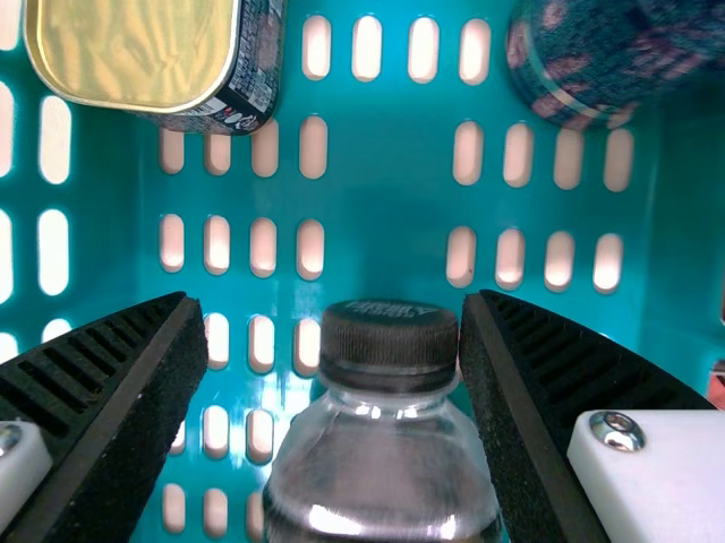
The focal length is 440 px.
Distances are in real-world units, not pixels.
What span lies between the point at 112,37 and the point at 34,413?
0.091 m

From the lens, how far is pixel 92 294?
149mm

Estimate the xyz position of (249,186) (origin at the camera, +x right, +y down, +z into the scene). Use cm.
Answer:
(-4.1, -2.9, 16.2)

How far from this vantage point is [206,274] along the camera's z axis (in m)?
0.167

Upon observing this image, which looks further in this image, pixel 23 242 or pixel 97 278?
pixel 97 278

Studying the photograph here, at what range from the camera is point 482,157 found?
15.8 centimetres

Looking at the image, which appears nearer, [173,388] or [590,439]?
[590,439]

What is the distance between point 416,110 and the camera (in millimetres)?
157

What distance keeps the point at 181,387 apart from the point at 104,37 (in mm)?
90

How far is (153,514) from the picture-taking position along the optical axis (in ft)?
0.590

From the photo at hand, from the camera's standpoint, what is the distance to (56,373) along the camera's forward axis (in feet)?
0.270

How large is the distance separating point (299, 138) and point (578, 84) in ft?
0.298

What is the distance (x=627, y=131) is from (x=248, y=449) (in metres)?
0.184

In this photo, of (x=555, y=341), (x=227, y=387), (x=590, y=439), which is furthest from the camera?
(x=227, y=387)

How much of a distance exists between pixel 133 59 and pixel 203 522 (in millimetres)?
172

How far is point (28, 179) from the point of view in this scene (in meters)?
0.124

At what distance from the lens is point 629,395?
0.078 meters

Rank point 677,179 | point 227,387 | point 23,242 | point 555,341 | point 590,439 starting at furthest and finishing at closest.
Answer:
point 227,387 → point 677,179 → point 23,242 → point 555,341 → point 590,439

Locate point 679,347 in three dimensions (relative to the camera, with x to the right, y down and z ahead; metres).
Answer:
(0.104, 0.027, 0.144)

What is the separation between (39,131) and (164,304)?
6.6cm

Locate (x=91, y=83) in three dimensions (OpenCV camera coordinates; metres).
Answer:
(-0.070, -0.047, 0.113)

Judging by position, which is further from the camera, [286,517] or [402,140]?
[402,140]

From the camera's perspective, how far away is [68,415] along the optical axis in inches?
2.92
